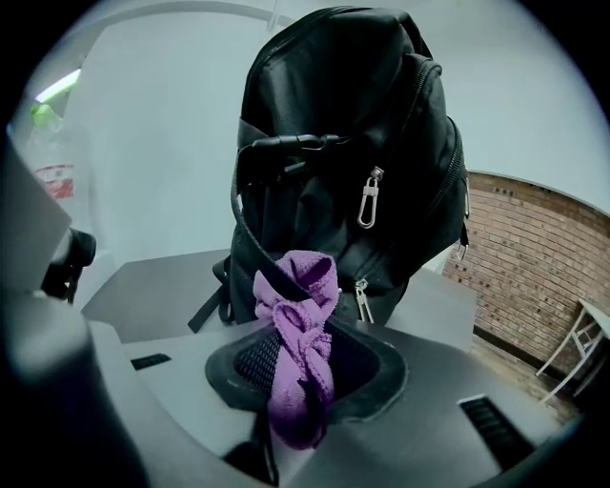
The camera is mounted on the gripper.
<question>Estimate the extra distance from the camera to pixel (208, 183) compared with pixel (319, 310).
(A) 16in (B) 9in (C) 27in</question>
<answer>A</answer>
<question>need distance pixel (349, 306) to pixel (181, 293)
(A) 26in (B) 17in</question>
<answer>B</answer>
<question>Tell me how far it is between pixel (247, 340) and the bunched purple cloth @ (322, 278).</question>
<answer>2in</answer>
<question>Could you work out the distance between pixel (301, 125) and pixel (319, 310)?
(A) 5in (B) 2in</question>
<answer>A</answer>
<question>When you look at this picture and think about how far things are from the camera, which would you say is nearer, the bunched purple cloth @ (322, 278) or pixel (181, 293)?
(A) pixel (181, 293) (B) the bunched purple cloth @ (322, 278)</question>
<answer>B</answer>
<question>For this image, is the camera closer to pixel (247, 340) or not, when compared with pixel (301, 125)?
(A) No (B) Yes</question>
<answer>B</answer>
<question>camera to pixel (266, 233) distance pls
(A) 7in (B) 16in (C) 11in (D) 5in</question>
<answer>D</answer>
